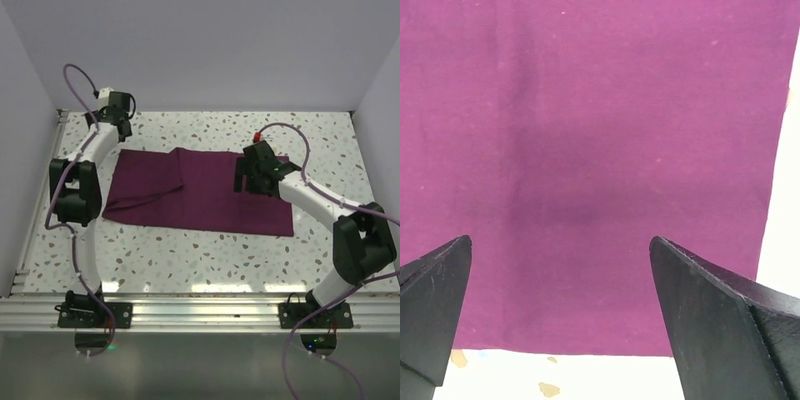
Looking down the gripper's axis, the fingertips are behind the cloth at (540, 126) by 3.8 inches.
Relative to the jaws, the side-to-side position of the cloth at (540, 126) is 0.5 inches left.
